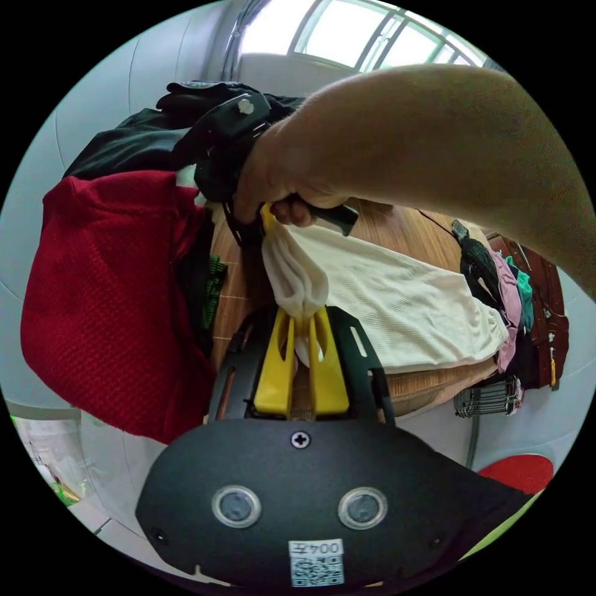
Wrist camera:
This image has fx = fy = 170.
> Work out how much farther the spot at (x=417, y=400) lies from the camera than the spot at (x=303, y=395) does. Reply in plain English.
by 2.8 in
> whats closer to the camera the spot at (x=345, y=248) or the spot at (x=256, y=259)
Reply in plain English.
The spot at (x=256, y=259) is the nearer one.
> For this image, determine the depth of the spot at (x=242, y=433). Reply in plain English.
1.8 in or so.
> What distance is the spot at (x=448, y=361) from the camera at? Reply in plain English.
13.0 in.
